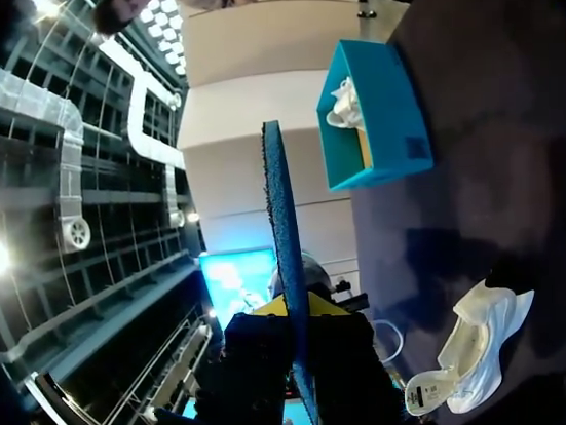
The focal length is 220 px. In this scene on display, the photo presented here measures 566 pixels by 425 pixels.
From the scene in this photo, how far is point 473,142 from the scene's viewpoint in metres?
0.222

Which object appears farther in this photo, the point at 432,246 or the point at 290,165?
the point at 290,165

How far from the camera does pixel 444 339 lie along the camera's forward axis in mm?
308

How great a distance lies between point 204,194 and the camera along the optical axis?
186.2 cm

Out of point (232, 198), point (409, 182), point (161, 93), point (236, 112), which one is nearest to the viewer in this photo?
point (409, 182)

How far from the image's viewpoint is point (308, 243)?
6.798ft

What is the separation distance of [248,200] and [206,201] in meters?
0.386

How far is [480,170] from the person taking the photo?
0.219 m

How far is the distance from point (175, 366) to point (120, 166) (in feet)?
16.752

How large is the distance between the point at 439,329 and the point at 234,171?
172.7cm

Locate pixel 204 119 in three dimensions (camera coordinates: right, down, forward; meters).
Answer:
(-0.682, -0.793, 1.655)

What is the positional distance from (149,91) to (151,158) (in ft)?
5.594

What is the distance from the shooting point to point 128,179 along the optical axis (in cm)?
428.7

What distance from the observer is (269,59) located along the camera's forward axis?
1.657 metres

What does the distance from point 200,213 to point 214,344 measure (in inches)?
236.62

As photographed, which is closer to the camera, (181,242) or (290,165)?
(290,165)

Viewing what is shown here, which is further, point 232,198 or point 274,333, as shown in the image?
point 232,198

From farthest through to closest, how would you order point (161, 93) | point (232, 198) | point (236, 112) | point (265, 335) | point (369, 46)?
point (161, 93) > point (232, 198) > point (236, 112) > point (369, 46) > point (265, 335)

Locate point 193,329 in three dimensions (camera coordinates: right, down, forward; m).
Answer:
(-2.835, 3.573, 5.597)

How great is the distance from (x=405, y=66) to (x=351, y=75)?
145mm

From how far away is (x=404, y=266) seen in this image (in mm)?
507

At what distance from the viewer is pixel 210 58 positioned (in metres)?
1.539

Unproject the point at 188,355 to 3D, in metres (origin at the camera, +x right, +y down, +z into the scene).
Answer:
(-2.768, 4.015, 4.718)
